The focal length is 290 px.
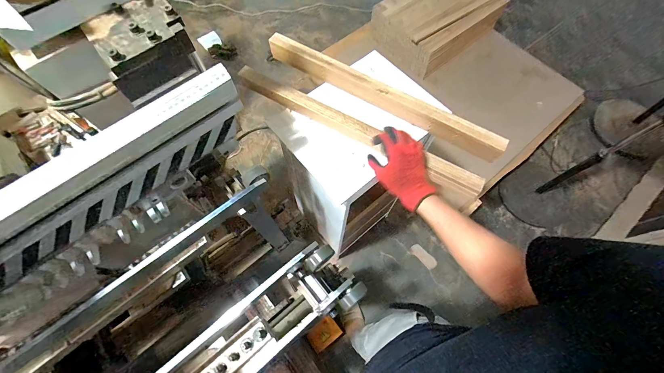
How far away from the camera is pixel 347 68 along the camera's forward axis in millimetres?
743

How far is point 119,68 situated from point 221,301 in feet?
2.983

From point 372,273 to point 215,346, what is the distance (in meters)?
0.899

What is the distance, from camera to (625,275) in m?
0.254

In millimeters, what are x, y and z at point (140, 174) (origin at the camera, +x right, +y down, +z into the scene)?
(-315, -19, 479)

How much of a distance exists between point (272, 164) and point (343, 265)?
0.712 metres

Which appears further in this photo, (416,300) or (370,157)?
(416,300)

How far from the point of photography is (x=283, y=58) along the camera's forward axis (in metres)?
0.789

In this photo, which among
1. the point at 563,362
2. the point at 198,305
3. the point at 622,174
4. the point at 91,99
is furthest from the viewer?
the point at 622,174

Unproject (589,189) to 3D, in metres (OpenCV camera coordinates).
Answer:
(1.452, 0.017, 1.644)

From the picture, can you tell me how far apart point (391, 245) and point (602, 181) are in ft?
3.964

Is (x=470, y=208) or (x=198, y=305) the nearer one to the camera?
(x=198, y=305)

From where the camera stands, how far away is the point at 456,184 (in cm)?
65.2

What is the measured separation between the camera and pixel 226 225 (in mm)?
964

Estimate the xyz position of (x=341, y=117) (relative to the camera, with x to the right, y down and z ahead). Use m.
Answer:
(0.024, -0.167, 0.707)

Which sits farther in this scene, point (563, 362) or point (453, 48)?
point (453, 48)

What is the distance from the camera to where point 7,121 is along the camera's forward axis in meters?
0.740

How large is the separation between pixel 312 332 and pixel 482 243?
0.905m

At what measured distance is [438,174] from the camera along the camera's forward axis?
2.172 feet

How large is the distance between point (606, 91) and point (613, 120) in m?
0.298

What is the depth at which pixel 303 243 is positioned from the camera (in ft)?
4.156

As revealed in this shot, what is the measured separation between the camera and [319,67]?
2.513 ft

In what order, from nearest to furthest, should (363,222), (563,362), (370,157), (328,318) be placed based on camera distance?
(563,362) → (370,157) → (328,318) → (363,222)
